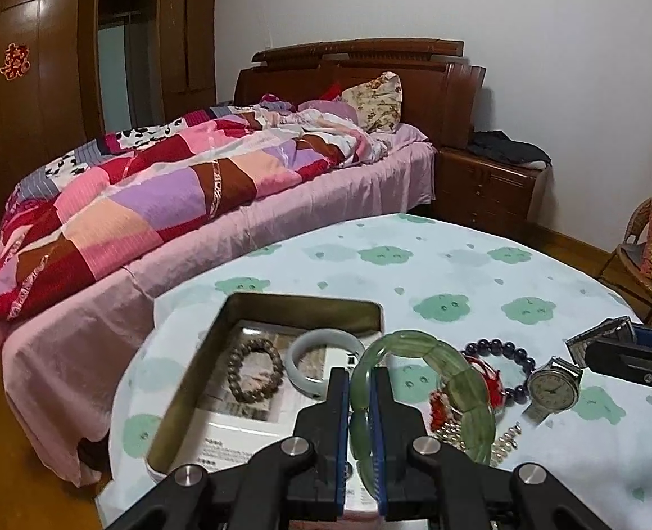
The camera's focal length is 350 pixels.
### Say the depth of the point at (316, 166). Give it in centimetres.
Roughly 124.3 centimetres from the viewpoint.

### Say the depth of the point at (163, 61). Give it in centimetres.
Roughly 257.2 centimetres from the viewpoint.

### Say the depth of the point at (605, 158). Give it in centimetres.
Roughly 130.5 centimetres from the viewpoint.

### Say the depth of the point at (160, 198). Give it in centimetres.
Roughly 83.6 centimetres from the viewpoint.

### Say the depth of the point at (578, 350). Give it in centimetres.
Roughly 14.7 centimetres from the viewpoint.

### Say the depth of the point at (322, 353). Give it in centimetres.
Roughly 31.5 centimetres from the viewpoint.

